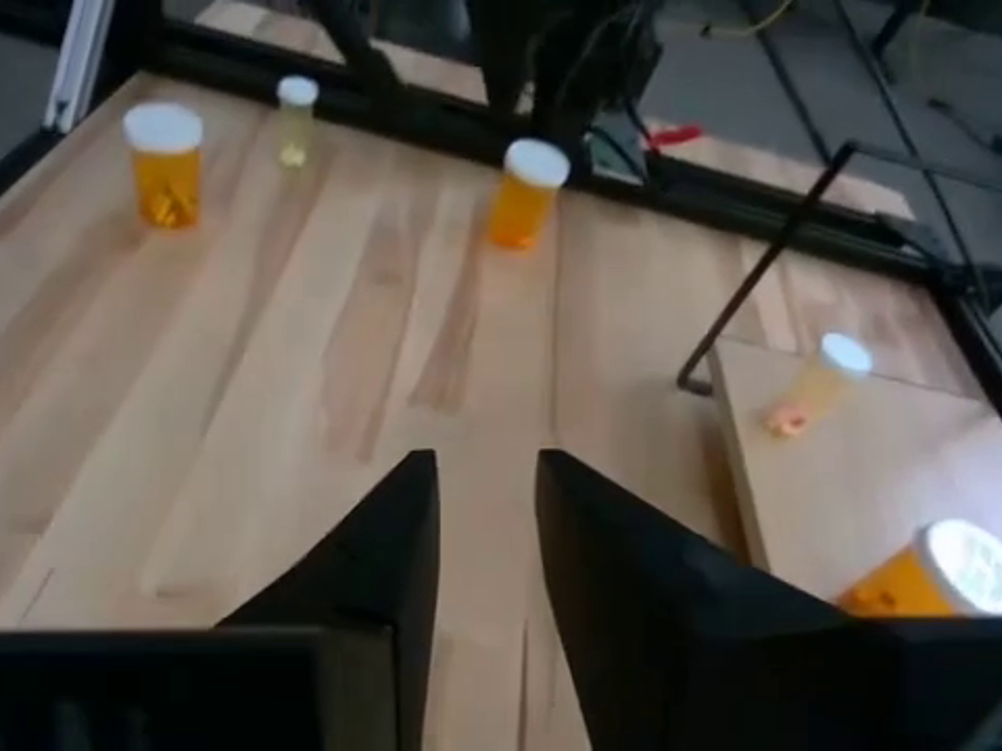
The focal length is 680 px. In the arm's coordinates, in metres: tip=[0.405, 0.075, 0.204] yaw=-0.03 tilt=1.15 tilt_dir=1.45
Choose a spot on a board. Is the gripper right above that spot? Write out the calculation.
Board: at (890, 464)
Where the gripper would land: below the image
Gap right in the image ≈ 0.282 m
Gap up in the image ≈ 0.167 m
Image right, in the arm's axes = (cos(yaw), sin(yaw)) = (cos(-0.03), sin(-0.03)) = (1.000, -0.030)
Image up, in the arm's axes = (-sin(yaw), cos(yaw)) = (0.030, 1.000)
Move = gap right · image right + gap up · image up = 0.282 · (1.000, -0.030) + 0.167 · (0.030, 1.000) = (0.287, 0.159) m
Goal = tip + move = (0.405, 0.075) + (0.287, 0.159) = (0.692, 0.234) m
Length of the move = √(0.287² + 0.159²) = 0.328 m
Lined up (within 0.02 m)? 0.328 ≥ 0.02, so no
